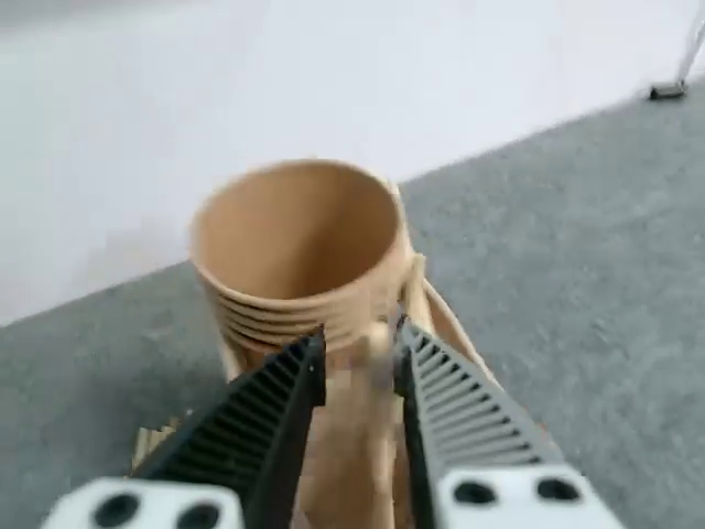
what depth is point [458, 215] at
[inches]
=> 17.8 in or so.
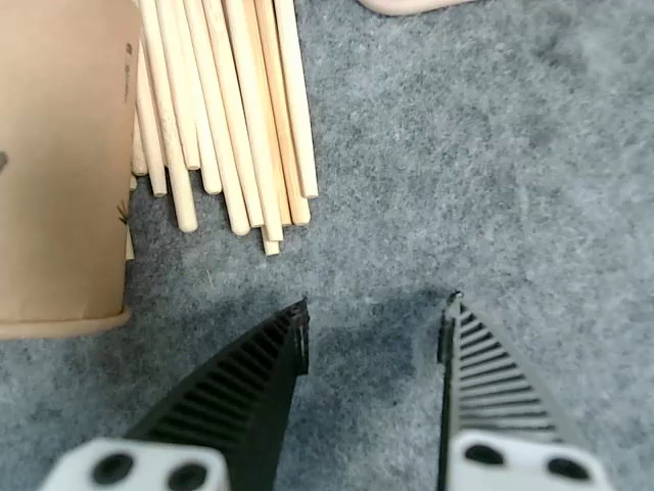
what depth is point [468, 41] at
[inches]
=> 5.0 in or so.
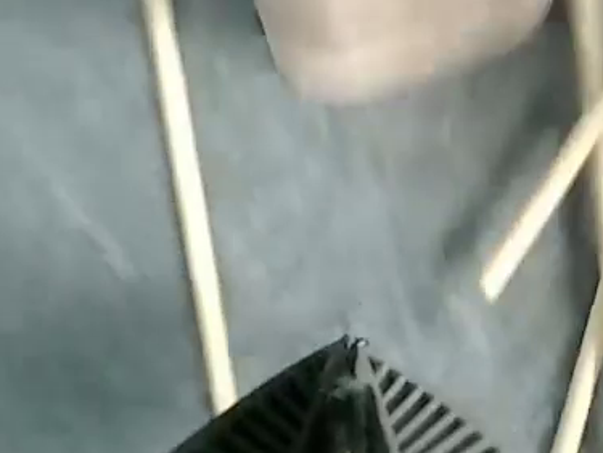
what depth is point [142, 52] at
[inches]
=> 7.0 in or so.
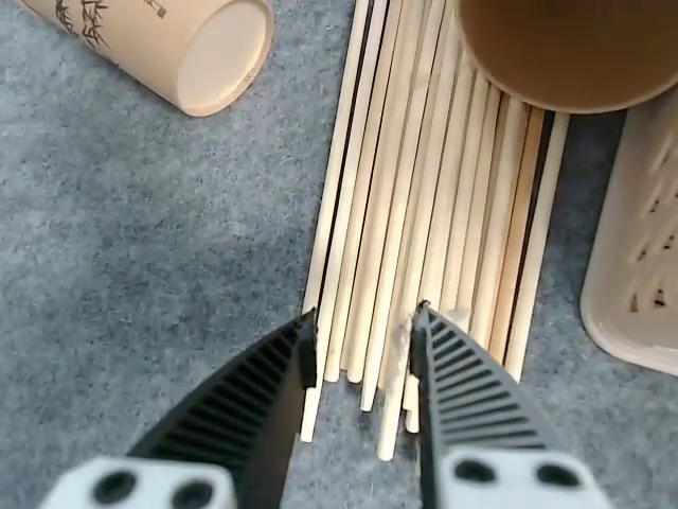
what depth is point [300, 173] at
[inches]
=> 7.8 in or so.
